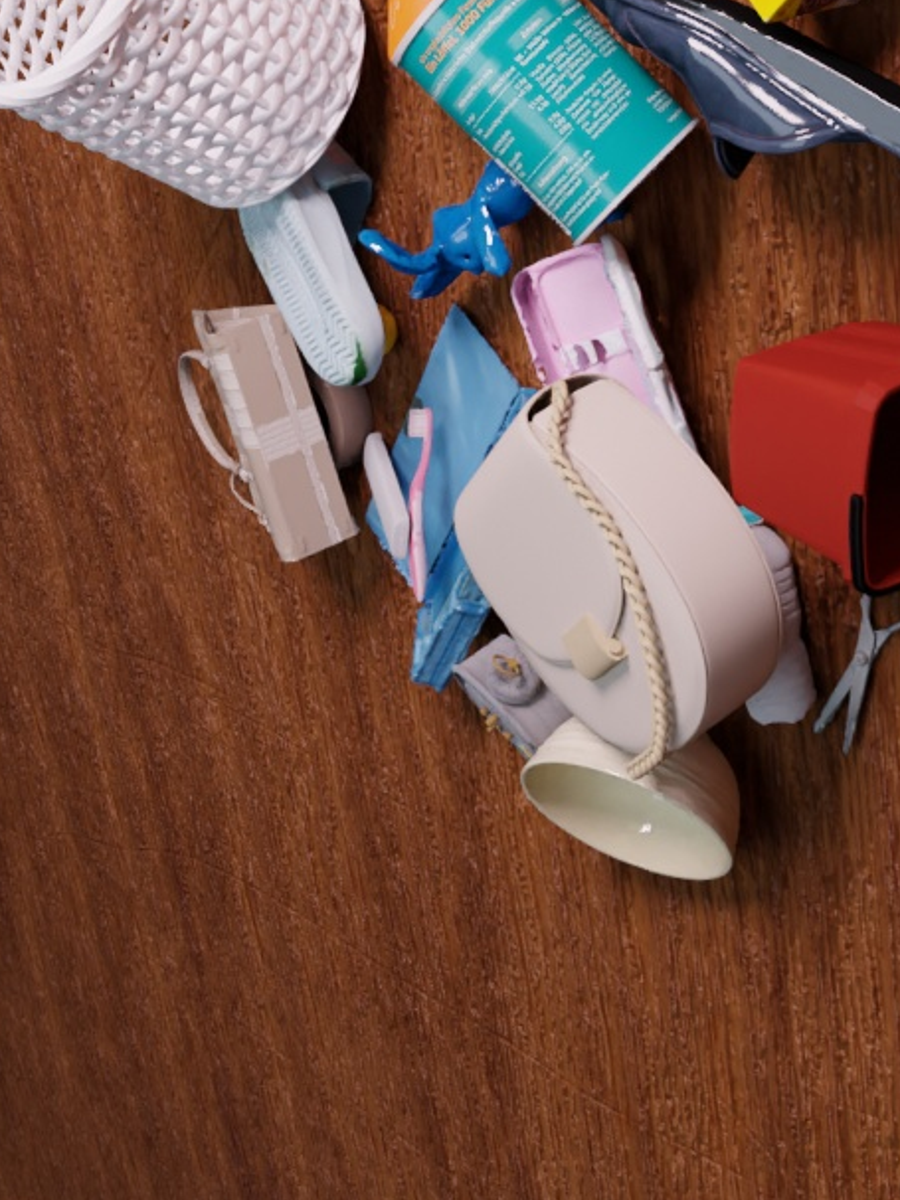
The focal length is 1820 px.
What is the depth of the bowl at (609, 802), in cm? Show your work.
Opposite edges: (521, 785), (740, 814)
Real size parallel to the image plane ≈ 14.7 cm
Size in pixels = sqrt((740 - 521)^2 + (814 - 785)^2) = 221 px
Depth = focal length * real size / size in pixels = 1820 * 14.7 / 221 = 121.1 cm
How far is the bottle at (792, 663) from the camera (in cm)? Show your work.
Opposite edges: (758, 514), (765, 724)
Real size parallel to the image plane ≈ 13.0 cm
Size in pixels = sqrt((765 - 758)^2 + (724 - 514)^2) = 210 px
Depth = focal length * real size / size in pixels = 1820 * 13.0 / 210 = 112.7 cm
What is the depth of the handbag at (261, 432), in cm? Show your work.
Opposite edges: (218, 308), (301, 559)
Real size parallel to the image plane ≈ 19.9 cm
Size in pixels = sqrt((301 - 218)^2 + (559 - 308)^2) = 264 px
Depth = focal length * real size / size in pixels = 1820 * 19.9 / 264 = 137.2 cm
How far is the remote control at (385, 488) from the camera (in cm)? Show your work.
Opposite edges: (371, 432), (402, 561)
Real size parallel to the image plane ≈ 9.5 cm
Size in pixels = sqrt((402 - 371)^2 + (561 - 432)^2) = 133 px
Depth = focal length * real size / size in pixels = 1820 * 9.5 / 133 = 130.0 cm
